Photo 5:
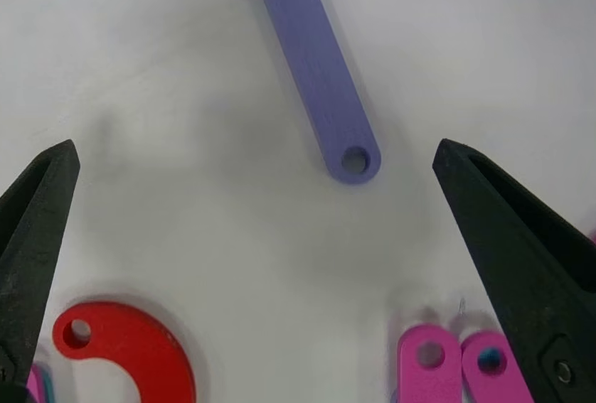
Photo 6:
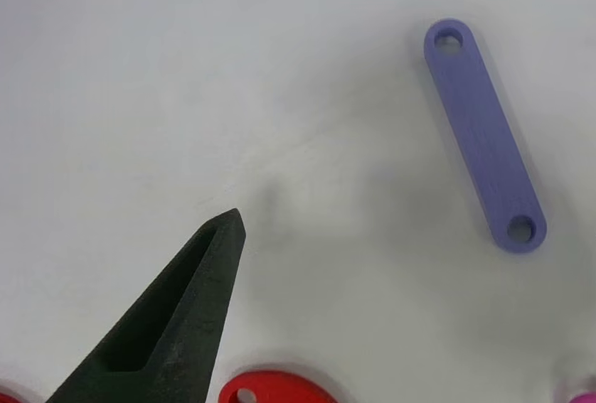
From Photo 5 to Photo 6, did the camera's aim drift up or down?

up

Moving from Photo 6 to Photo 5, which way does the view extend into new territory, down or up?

down

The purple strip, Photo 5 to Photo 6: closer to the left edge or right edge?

right edge

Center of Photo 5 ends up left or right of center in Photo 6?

right

